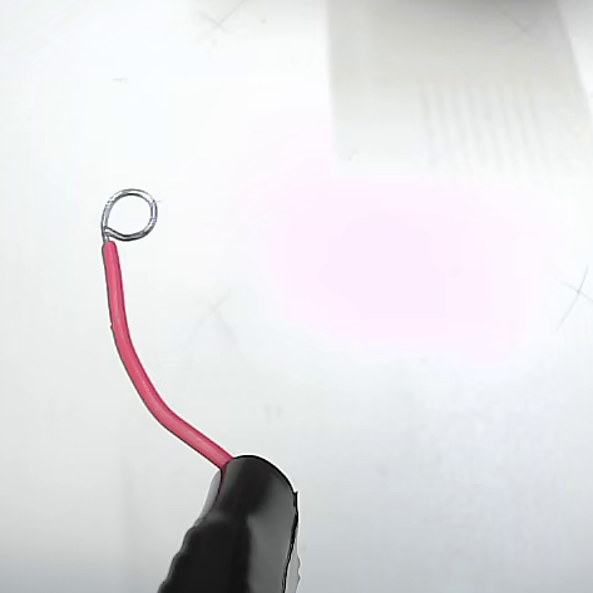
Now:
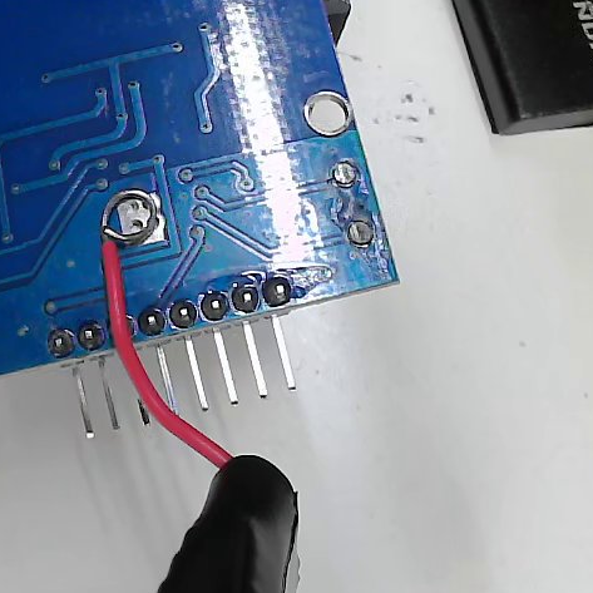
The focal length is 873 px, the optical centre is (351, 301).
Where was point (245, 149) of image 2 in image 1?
out of view
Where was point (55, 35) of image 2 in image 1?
out of view
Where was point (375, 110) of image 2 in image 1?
out of view
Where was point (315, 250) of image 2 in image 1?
out of view
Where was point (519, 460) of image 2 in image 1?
out of view
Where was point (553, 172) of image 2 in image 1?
out of view
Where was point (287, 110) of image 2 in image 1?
out of view
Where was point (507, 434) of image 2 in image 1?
out of view
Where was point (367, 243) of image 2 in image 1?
out of view
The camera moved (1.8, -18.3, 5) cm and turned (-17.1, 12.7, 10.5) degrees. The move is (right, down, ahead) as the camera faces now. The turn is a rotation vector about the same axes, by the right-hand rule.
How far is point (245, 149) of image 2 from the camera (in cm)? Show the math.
Same point in image 1: out of view, so can't triangulate
Depth by eye ≈ 14.1 cm
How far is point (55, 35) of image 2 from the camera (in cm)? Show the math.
Same point in image 1: out of view, so can't triangulate
Depth by eye ≈ 13.8 cm
